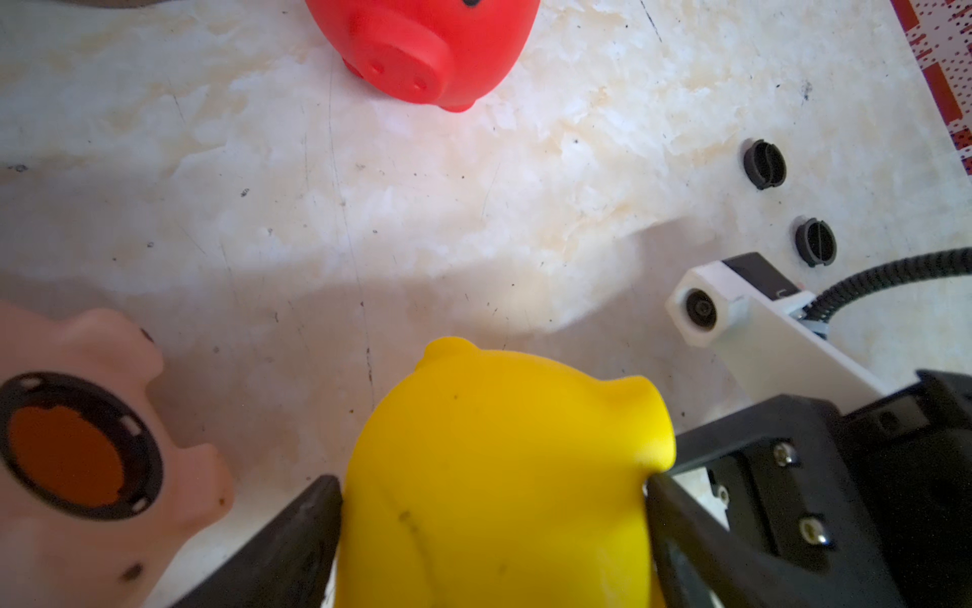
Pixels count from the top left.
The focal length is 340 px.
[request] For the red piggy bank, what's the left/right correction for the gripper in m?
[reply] 0.020 metres to the left.
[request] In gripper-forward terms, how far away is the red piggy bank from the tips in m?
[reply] Approximately 0.089 metres.
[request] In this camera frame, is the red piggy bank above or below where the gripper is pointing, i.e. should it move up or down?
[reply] Up.
